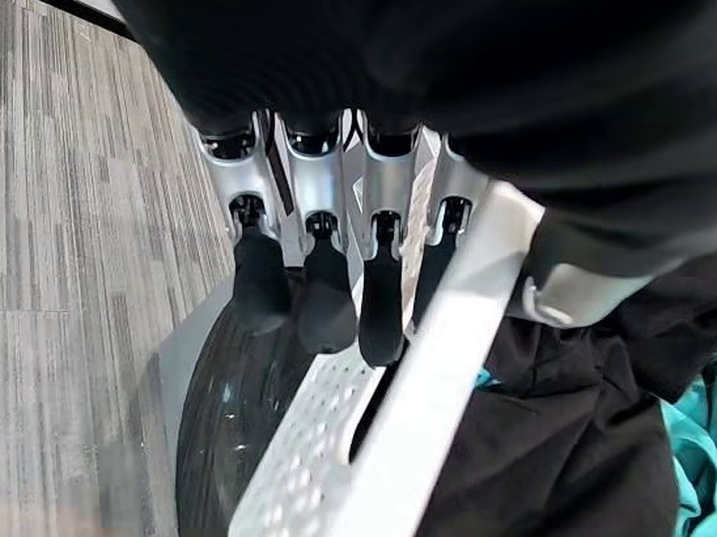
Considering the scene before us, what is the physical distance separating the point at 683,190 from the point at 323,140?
0.081m

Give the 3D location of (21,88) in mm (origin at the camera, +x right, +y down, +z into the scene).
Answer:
(-830, -445, 1023)

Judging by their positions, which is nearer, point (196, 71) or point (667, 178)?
point (667, 178)

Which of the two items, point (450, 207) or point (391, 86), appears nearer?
point (391, 86)

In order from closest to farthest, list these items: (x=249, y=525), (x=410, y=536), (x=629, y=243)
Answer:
(x=629, y=243) < (x=410, y=536) < (x=249, y=525)

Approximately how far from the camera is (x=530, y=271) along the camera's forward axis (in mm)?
101

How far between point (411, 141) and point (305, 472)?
0.360 feet

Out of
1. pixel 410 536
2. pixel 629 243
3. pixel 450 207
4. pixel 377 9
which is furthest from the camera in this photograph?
pixel 450 207

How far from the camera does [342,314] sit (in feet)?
0.439

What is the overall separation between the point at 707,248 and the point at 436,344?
0.183 ft

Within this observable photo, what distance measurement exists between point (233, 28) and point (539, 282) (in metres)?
0.082

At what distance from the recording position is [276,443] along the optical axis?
0.582 feet

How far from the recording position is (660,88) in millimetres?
46

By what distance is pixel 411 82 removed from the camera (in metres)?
0.064

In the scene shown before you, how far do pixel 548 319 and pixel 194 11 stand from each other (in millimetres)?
98

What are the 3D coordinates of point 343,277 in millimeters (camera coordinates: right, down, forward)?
(-5, 3, 134)

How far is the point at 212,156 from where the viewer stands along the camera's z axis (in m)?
0.113

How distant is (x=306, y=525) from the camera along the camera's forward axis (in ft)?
0.369

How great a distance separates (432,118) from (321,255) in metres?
0.070

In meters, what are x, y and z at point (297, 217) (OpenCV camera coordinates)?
(-0.021, -0.017, 0.141)

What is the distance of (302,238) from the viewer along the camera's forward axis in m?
0.138

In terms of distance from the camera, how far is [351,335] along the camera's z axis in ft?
0.430

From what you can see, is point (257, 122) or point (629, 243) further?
point (257, 122)
